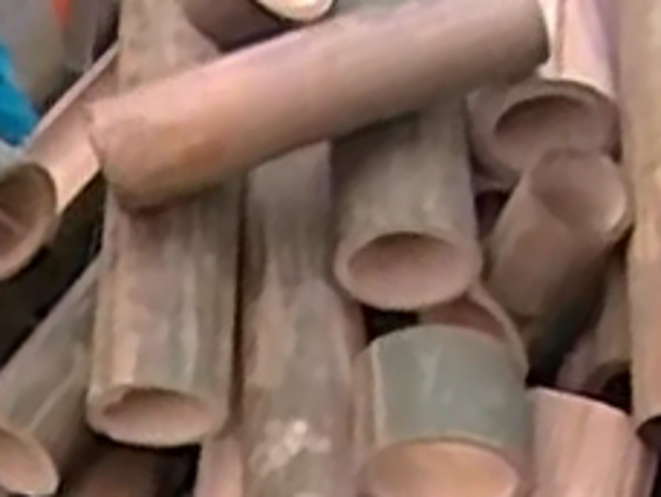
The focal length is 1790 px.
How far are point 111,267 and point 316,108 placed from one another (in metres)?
0.124

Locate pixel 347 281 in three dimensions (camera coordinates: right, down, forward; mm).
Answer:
(8, 16, 862)

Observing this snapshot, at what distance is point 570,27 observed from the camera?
888 mm

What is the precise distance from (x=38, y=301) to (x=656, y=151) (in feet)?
1.145

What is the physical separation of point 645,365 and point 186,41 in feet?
0.932

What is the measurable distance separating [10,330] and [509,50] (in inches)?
12.81

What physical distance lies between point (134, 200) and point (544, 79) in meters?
0.206

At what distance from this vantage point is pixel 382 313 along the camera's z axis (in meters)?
0.879

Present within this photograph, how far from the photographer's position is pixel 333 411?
824mm

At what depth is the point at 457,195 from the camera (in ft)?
2.760

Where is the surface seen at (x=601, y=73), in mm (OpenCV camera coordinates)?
(130, -84, 888)

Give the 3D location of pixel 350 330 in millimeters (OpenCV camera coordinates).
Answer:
(9, 39, 848)

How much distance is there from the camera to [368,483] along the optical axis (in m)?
0.796

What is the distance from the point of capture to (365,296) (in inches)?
34.25

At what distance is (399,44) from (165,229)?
140 millimetres

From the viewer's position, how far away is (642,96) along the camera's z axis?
0.863 meters

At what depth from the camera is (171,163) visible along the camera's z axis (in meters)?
0.814

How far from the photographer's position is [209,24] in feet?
2.994
